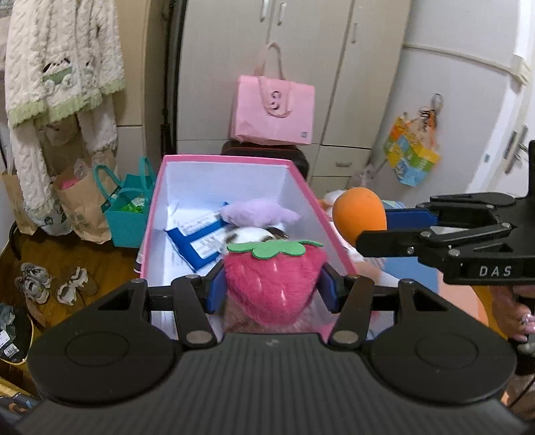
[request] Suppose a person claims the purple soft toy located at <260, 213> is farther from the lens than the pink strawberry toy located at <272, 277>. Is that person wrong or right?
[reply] right
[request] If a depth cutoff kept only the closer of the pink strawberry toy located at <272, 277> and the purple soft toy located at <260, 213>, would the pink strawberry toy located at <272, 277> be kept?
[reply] yes
